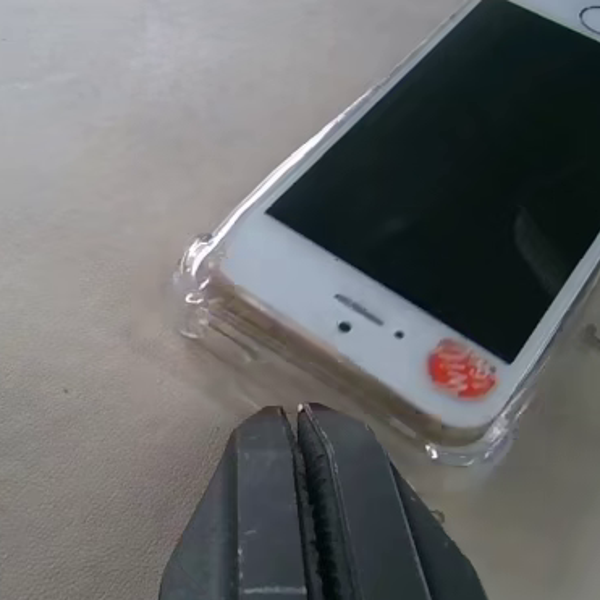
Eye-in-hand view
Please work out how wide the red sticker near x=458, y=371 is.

11mm.

